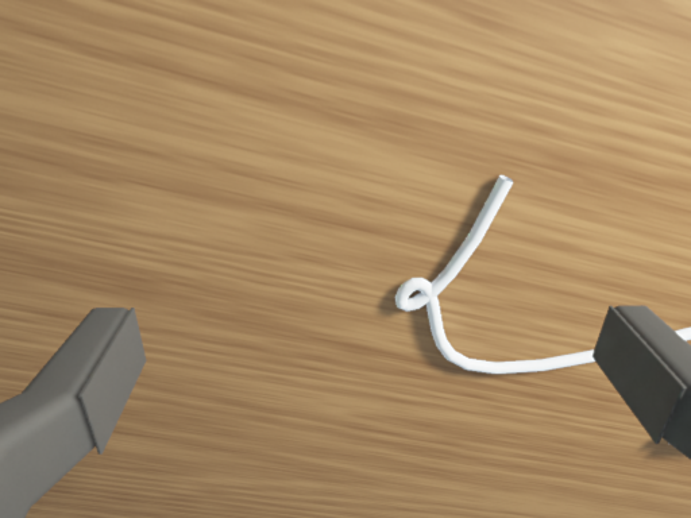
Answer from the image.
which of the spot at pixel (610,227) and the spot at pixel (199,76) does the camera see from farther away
the spot at pixel (610,227)
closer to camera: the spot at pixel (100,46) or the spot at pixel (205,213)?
the spot at pixel (100,46)
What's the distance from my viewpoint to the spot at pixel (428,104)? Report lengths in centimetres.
18.6 centimeters
